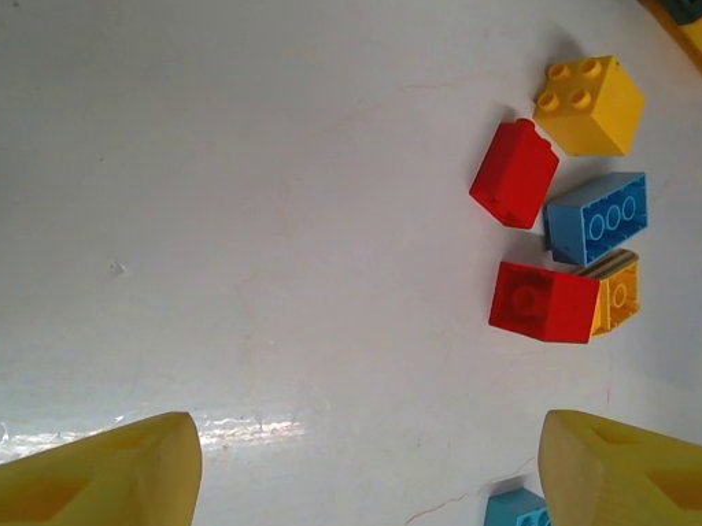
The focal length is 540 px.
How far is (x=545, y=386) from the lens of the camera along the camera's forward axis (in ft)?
0.983

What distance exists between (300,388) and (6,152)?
12.1 centimetres

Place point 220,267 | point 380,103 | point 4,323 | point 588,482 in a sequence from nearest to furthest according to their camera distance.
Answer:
point 588,482 → point 4,323 → point 220,267 → point 380,103

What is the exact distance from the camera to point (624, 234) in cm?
28.3

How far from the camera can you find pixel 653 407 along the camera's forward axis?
0.387 metres

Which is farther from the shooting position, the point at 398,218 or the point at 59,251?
the point at 398,218

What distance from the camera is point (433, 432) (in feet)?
0.820

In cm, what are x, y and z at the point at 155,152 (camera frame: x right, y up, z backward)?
(-5.7, 3.3, -15.8)

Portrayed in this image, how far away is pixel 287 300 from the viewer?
0.632 ft

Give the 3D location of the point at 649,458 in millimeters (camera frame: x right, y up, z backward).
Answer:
(40, -26, -72)

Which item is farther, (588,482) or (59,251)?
(59,251)

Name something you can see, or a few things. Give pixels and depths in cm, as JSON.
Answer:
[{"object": "table", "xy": [195, 117], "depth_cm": 16.3}]

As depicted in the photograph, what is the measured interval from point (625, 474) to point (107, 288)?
138 millimetres

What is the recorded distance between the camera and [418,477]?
9.81 inches

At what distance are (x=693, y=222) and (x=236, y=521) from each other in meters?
0.367

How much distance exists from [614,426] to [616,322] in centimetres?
23.2

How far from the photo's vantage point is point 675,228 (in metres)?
0.368

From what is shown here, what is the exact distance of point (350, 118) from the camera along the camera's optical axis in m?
0.196
